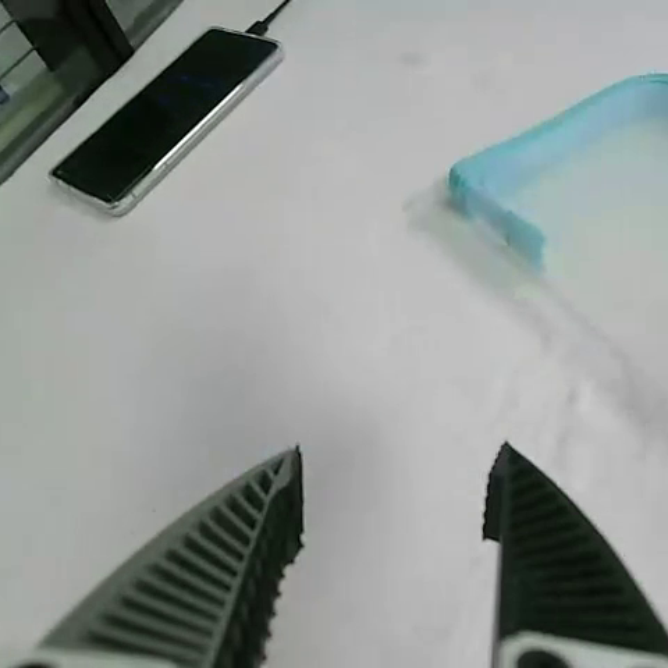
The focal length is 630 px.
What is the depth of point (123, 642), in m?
0.08
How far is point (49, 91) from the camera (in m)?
0.55
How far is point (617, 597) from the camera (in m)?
0.09
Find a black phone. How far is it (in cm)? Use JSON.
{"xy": [167, 117], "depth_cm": 45.8}
